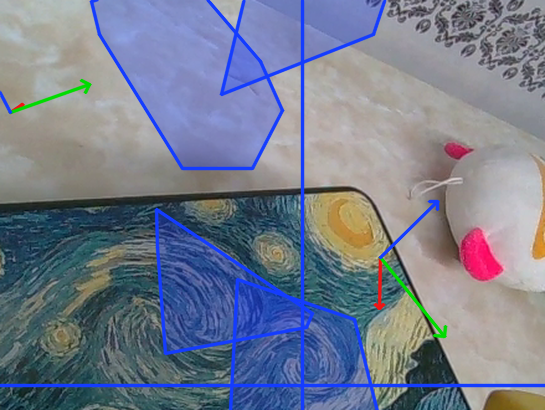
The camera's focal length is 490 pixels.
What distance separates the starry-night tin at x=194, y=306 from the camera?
~17.5 cm

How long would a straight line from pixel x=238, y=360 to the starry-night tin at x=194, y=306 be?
~2.5 cm

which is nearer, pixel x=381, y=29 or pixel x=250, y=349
Pixel x=250, y=349

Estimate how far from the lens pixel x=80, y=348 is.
~14.8 cm

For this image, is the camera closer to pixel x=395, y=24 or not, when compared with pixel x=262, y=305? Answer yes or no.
No

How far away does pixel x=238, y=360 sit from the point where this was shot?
~17.3 cm

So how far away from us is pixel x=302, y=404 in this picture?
~17.6 cm

